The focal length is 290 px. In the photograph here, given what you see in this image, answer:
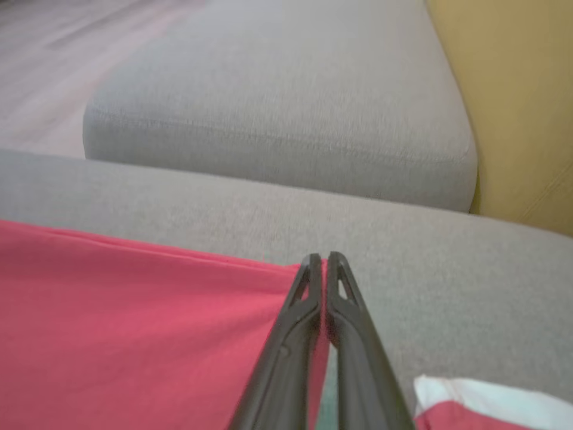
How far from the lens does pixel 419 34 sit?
577 mm

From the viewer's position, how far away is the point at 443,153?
34.7 centimetres

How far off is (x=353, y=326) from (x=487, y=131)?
43.7 cm

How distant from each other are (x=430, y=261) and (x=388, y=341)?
74 mm

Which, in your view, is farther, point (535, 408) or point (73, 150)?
point (73, 150)

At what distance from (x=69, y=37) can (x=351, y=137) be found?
5.605 feet

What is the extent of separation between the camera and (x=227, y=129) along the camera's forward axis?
372 mm

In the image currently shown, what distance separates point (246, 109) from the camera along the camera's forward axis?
0.378m

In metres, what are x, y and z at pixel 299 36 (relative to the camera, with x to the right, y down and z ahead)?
(0.023, -0.283, 0.486)

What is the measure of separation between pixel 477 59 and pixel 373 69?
0.650 feet

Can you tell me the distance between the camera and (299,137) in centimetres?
35.9

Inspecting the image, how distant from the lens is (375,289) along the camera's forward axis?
0.576ft

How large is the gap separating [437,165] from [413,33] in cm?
37.5

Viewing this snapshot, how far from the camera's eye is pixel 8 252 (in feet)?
0.610

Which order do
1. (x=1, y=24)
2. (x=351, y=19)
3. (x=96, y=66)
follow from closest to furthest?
1. (x=351, y=19)
2. (x=96, y=66)
3. (x=1, y=24)

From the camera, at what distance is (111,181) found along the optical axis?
0.256 m

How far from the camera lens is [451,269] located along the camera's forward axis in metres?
0.191

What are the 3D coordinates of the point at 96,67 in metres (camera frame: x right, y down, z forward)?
(-0.739, -0.578, 1.259)

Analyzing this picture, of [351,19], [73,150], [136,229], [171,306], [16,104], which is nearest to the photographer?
[171,306]

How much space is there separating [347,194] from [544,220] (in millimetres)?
229

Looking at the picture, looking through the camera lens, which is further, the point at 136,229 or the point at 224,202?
the point at 224,202

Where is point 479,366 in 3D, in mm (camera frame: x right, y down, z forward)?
(104, 82, 141)

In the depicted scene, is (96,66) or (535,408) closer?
(535,408)
